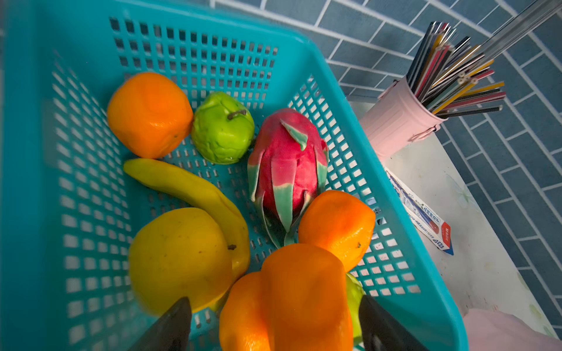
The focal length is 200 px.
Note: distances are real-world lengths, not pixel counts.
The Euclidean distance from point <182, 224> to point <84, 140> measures 0.092 m.
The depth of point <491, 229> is 0.473 m.
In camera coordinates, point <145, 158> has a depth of 0.197 m.
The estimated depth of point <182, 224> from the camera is 0.142 m.
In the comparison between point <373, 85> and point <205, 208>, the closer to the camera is point <205, 208>.
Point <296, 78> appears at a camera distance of 0.261 m.
